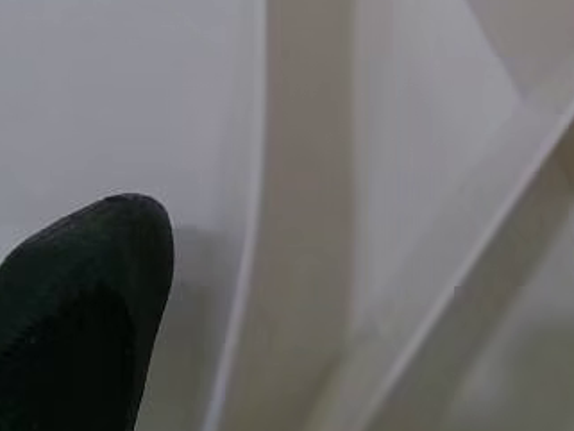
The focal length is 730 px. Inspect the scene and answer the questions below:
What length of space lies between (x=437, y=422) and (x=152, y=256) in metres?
0.053

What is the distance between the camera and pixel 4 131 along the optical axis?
0.394 feet

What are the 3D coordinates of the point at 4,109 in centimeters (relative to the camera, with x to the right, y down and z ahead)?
(-4.6, -1.7, 12.1)

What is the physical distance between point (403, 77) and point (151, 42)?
0.152 feet

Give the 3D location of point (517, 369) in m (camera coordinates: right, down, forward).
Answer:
(0.038, 0.025, 0.120)

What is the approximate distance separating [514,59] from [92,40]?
0.075 metres

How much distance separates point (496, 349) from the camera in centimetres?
11.9

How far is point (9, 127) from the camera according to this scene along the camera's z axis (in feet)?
0.397

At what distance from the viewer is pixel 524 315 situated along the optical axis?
0.395 ft

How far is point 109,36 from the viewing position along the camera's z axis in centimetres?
12.9

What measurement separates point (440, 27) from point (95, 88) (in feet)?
0.213

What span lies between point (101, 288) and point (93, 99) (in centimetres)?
5.7

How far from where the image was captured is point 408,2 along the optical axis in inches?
5.37

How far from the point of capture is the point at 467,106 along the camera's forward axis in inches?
5.11

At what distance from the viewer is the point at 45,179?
119 mm

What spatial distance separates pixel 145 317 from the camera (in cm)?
9.6

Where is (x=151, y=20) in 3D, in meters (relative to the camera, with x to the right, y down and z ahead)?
(-0.024, -0.035, 0.130)

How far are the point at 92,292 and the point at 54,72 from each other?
0.063 m
